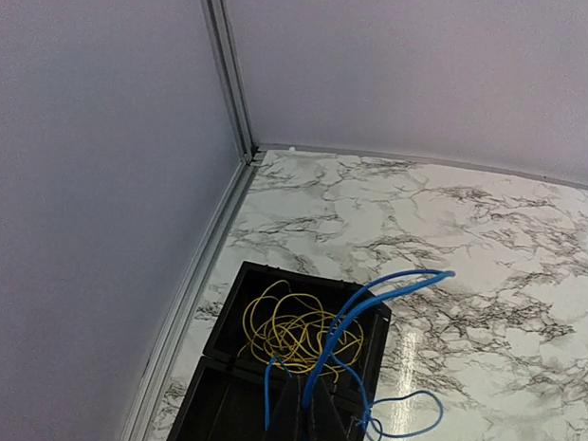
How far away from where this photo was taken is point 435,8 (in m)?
0.380

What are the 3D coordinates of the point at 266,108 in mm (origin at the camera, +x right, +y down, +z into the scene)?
(-56, -220, 606)

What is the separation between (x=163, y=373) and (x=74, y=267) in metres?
0.191

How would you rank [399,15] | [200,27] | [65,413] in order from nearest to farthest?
[65,413], [399,15], [200,27]

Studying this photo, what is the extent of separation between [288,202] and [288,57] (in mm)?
257

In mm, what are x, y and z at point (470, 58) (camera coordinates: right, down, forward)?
(285, -265, 420)

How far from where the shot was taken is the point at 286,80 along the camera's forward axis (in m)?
0.548

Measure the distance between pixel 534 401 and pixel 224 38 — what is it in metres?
0.723

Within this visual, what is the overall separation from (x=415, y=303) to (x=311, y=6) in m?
0.472

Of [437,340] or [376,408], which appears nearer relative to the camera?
[376,408]

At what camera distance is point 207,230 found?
568 mm

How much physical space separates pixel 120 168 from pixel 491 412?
1.755 ft

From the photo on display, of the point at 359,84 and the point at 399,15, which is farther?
the point at 359,84

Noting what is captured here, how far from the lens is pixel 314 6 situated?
0.432 m

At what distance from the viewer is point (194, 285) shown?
0.472 m

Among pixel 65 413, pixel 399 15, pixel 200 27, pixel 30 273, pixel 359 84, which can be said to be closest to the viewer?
pixel 30 273

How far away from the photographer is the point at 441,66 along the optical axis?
44.9 centimetres

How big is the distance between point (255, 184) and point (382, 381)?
39.0 centimetres

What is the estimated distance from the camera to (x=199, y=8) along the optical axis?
43.8 cm

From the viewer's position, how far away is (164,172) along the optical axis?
1.441 feet

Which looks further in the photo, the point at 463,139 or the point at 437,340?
the point at 463,139

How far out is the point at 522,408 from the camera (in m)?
0.273

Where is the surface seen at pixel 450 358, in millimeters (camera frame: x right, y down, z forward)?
(190, 170, 336)
